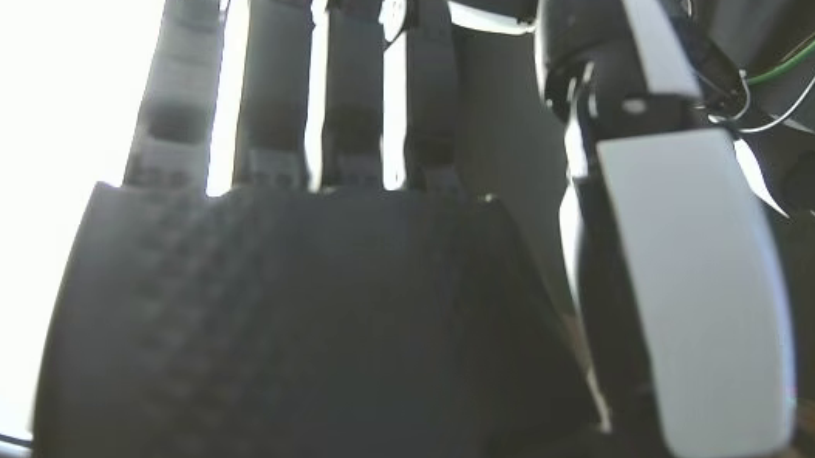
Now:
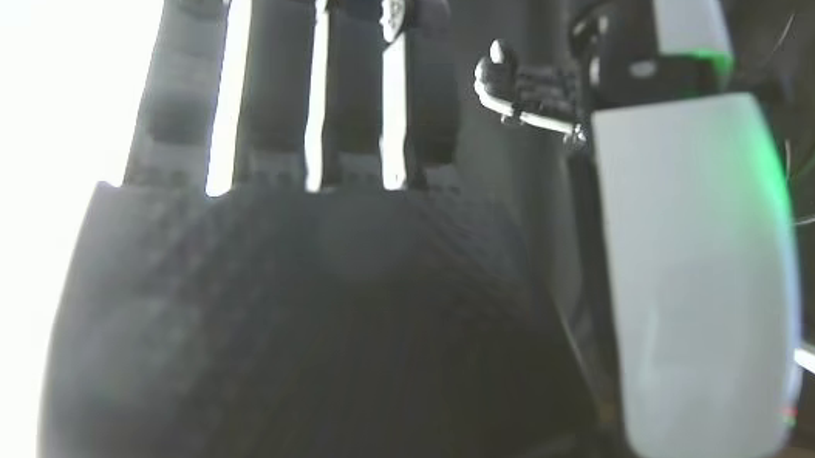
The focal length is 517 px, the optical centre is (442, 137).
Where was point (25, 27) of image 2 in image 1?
out of view
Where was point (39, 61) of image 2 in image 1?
out of view
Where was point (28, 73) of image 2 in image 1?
out of view
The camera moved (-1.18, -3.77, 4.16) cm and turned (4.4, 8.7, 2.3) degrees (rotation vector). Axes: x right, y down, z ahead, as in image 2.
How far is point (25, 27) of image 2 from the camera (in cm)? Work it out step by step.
Match in image 1: out of view, so can't triangulate
Estimated depth ≈ 44.4 cm
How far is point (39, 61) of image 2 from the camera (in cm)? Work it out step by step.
Match in image 1: out of view, so can't triangulate
Estimated depth ≈ 45.7 cm
